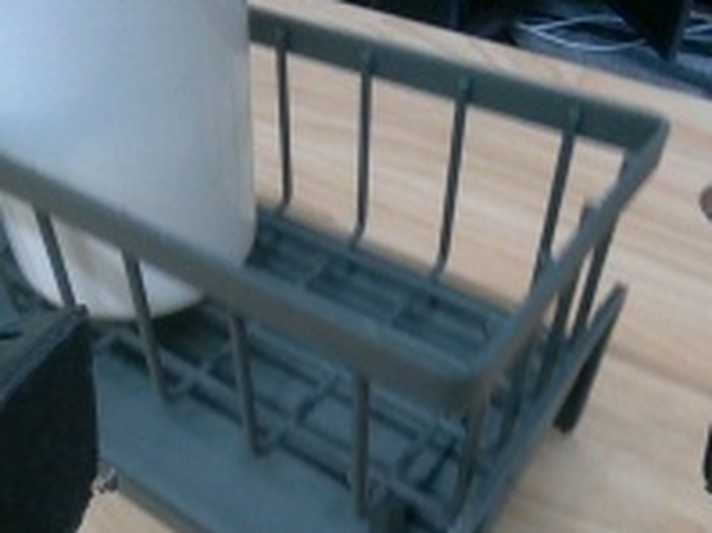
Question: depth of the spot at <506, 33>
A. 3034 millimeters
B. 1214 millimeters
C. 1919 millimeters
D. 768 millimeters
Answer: C.

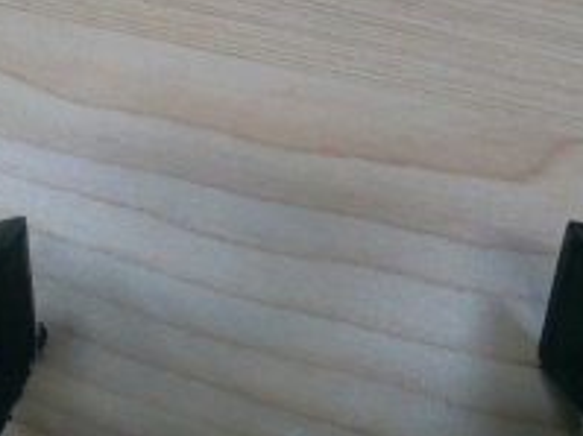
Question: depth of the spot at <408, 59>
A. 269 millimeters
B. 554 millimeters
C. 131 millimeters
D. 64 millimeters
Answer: C.

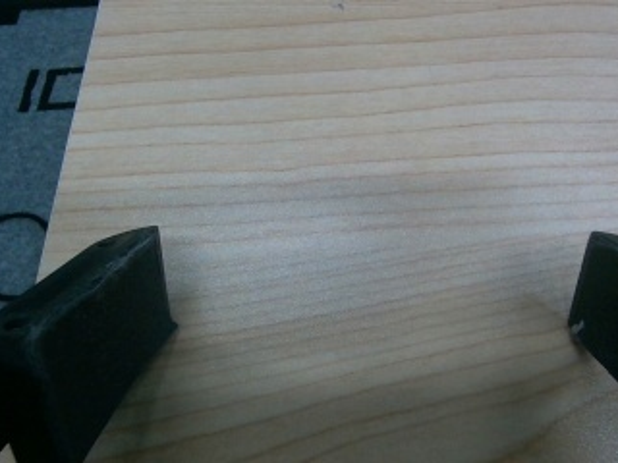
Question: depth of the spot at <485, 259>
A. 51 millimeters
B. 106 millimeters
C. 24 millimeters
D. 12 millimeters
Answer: B.

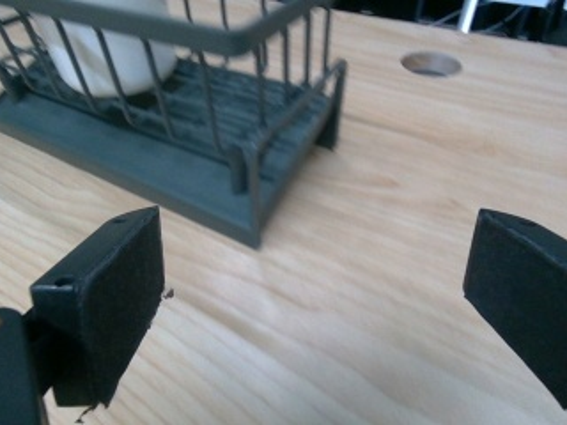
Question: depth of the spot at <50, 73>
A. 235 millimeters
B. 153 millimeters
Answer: A.

